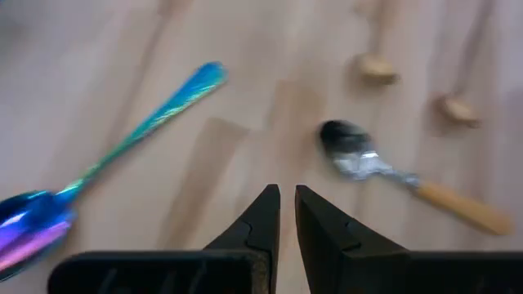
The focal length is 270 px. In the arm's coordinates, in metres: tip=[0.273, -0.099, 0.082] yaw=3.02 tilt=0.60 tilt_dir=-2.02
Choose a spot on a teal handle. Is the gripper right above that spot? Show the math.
Teal handle: at (209, 77)
Spot straight below the gripper: (251, 201)
Offset right in the picture ≈ -0.036 m
Offset up in the picture ≈ 0.094 m
Picture right, in the arm's axes = (cos(yaw), sin(yaw)) = (cos(3.02), sin(3.02)) = (-0.993, 0.121)
Picture up, in the arm's axes = (-sin(yaw), cos(yaw)) = (-0.121, -0.993)
Move = offset right · picture right + offset up · picture up = -0.036 · (-0.993, 0.121) + 0.094 · (-0.121, -0.993) = (0.024, -0.098) m
Target = tip + move = (0.273, -0.099) + (0.024, -0.098) = (0.297, -0.197) m
Length of the move = √(0.024² + (-0.098)²) = 0.101 m
Lined up (within 0.02 m)? 0.101 ≥ 0.02, so no
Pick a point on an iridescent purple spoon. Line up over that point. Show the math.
Iridescent purple spoon: at (37, 213)
Spot straight below the gripper: (251, 201)
Offset right in the picture ≈ -0.134 m
Offset up in the picture ≈ -0.009 m
Picture right, in the arm's axes = (cos(yaw), sin(yaw)) = (cos(3.02), sin(3.02)) = (-0.993, 0.121)
Picture up, in the arm's axes = (-sin(yaw), cos(yaw)) = (-0.121, -0.993)
Move = offset right · picture right + offset up · picture up = -0.134 · (-0.993, 0.121) + (-0.009) · (-0.121, -0.993) = (0.134, -0.007) m
Target = tip + move = (0.273, -0.099) + (0.134, -0.007) = (0.407, -0.106) m
Length of the move = √(0.134² + (-0.007)²) = 0.134 m
Lined up before moving (within 0.02 m)? 0.134 ≥ 0.02, so no
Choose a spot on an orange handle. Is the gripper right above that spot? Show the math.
Orange handle: at (482, 215)
Spot straight below the gripper: (251, 201)
Offset right in the picture ≈ 0.201 m
Offset up in the picture ≈ -0.012 m
Picture right, in the arm's axes = (cos(yaw), sin(yaw)) = (cos(3.02), sin(3.02)) = (-0.993, 0.121)
Picture up, in the arm's axes = (-sin(yaw), cos(yaw)) = (-0.121, -0.993)
Move = offset right · picture right + offset up · picture up = 0.201 · (-0.993, 0.121) + (-0.012) · (-0.121, -0.993) = (-0.198, 0.036) m
Target = tip + move = (0.273, -0.099) + (-0.198, 0.036) = (0.075, -0.063) m
Length of the move = √((-0.198)² + 0.036²) = 0.201 m
Lined up (within 0.02 m)? 0.201 ≥ 0.02, so no
